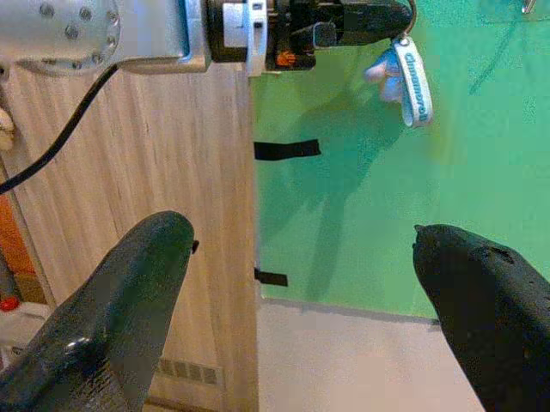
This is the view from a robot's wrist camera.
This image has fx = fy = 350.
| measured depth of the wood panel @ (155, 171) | 593 mm. |
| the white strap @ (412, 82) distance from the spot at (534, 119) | 122 mm. |
